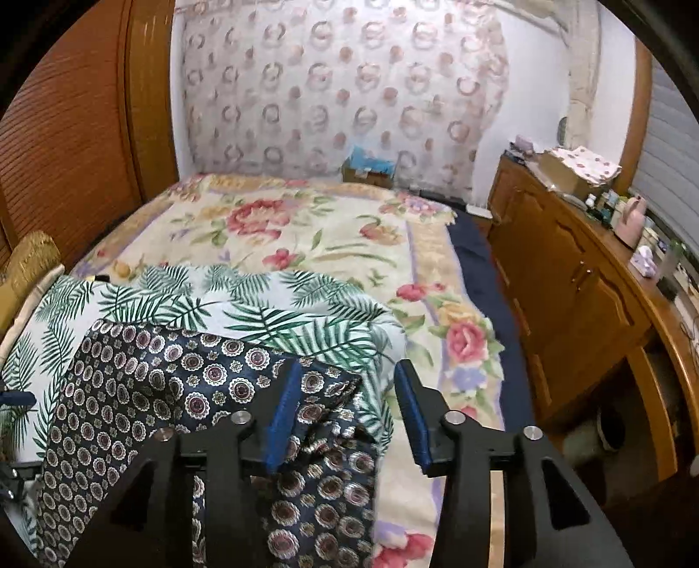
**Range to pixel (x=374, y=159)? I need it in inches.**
Somewhere near 62.1 in.

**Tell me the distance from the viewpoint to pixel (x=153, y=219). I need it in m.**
Somewhere near 0.827 m.

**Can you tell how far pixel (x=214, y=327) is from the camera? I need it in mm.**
Its depth is about 236 mm.

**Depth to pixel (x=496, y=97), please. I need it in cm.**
That's 116.4 cm.

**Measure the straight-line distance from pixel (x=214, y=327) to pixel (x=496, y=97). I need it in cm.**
That's roughly 187.1 cm.

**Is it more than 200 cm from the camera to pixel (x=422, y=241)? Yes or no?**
No

